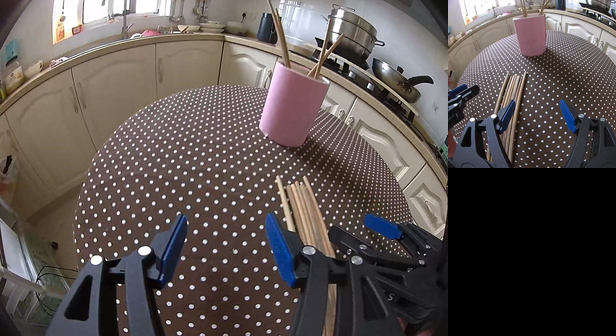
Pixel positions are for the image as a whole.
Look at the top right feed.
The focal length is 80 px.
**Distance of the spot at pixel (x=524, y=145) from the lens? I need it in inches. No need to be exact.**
4 in.

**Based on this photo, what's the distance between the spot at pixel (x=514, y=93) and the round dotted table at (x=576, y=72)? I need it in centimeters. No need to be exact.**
14 cm.

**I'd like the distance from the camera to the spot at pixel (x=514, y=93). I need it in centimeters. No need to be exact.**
15 cm.

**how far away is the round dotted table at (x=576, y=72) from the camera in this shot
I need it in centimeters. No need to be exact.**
16 cm.

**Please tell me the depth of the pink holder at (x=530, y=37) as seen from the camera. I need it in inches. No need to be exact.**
7 in.

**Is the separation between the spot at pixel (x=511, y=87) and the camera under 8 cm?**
No.

